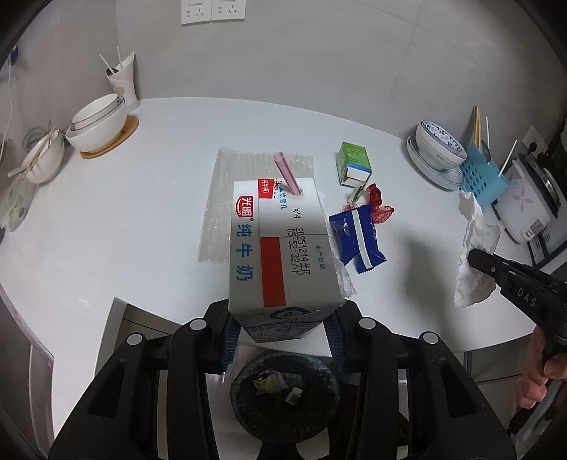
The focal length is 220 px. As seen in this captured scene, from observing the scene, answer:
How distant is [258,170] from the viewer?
1.210 feet

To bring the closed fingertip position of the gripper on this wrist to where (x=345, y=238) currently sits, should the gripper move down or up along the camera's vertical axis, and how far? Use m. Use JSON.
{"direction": "up", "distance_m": 0.027}

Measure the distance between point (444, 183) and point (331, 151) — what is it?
28.1 centimetres

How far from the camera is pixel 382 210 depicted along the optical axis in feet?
1.088

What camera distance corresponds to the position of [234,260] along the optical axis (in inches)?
3.04

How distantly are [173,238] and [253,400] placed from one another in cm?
58.1

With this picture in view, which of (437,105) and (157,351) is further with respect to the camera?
(437,105)

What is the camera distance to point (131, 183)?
1.070 feet

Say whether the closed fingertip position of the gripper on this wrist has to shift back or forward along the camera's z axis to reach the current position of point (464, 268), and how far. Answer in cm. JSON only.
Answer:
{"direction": "forward", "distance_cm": 2.0}

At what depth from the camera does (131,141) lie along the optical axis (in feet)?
1.287

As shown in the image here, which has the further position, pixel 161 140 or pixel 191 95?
pixel 191 95

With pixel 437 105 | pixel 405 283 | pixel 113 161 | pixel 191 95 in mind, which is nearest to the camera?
pixel 405 283

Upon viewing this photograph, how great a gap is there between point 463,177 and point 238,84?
64.8 centimetres

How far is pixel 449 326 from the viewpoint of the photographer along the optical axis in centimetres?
25.2

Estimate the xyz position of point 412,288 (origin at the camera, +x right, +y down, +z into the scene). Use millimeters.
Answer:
(201, 85, 284)

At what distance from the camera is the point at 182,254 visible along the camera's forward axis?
10.71 inches

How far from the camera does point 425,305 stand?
0.884 ft

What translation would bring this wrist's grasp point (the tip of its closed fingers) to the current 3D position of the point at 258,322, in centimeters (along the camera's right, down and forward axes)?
(-0.9, 0.1, -4.8)

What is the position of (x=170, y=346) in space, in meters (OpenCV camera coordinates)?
(-0.038, 0.039, 0.060)

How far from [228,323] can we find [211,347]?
0.042ft

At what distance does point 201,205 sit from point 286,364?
19.58 inches

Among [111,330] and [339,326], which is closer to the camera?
[339,326]

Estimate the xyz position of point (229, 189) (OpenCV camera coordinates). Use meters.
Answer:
(-0.083, -0.069, 0.338)

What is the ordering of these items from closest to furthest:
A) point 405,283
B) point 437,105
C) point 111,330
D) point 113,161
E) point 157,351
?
1. point 157,351
2. point 111,330
3. point 405,283
4. point 113,161
5. point 437,105

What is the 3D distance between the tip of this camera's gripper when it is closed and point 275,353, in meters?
0.461

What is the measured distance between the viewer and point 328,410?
1.399 ft

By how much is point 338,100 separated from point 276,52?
201mm
